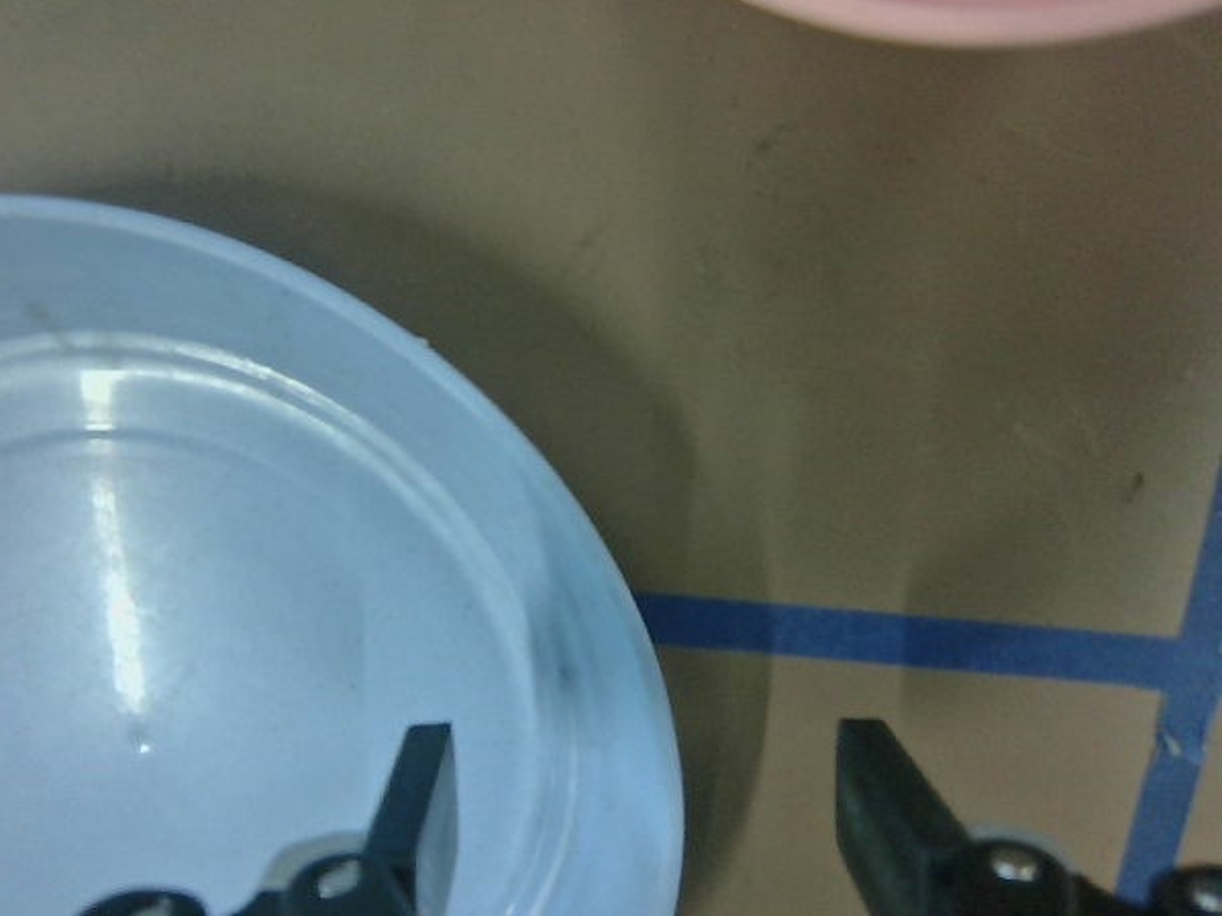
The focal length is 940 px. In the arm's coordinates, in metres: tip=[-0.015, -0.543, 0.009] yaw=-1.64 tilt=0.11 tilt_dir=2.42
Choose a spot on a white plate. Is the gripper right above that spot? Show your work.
White plate: pixel (235, 539)
Spot straight below the gripper: (645, 774)
Gap right in the image ≈ -0.070 m
Gap up in the image ≈ 0.040 m
Image right, in the arm's axes = (cos(yaw), sin(yaw)) = (cos(-1.64), sin(-1.64)) = (-0.069, -0.998)
Image up, in the arm's axes = (-sin(yaw), cos(yaw)) = (0.998, -0.069)
Move = gap right × image right + gap up × image up = -0.070 × (-0.069, -0.998) + 0.040 × (0.998, -0.069) = (0.045, 0.067) m
New position = tip + move = (-0.015, -0.543) + (0.045, 0.067) = (0.030, -0.476) m
Length of the move = √(0.045² + 0.067²) = 0.081 m
Lined up (within 0.02 m)? 0.081 ≥ 0.02, so no
